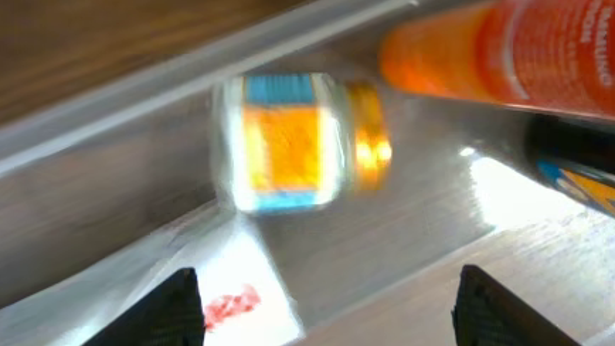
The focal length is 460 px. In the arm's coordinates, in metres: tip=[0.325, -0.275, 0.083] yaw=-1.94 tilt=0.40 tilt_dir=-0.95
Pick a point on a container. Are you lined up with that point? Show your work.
Container: at (301, 151)
Going straight down, the gripper lands at: (295, 220)
Offset right in the picture ≈ 0.001 m
Offset up in the picture ≈ 0.022 m
Picture right, in the arm's axes = (cos(yaw), sin(yaw)) = (cos(-1.94), sin(-1.94)) = (-0.361, -0.933)
Picture up, in the arm's axes = (-sin(yaw), cos(yaw)) = (0.933, -0.361)
Move = offset right × picture right + offset up × picture up = 0.001 × (-0.361, -0.933) + 0.022 × (0.933, -0.361) = (0.020, -0.009) m
Goal = tip + move = (0.325, -0.275) + (0.020, -0.009) = (0.345, -0.284) m
Distance to move = √(0.020² + (-0.009)²) = 0.022 m
Lined up (within 0.02 m)? 0.022 ≥ 0.02, so no
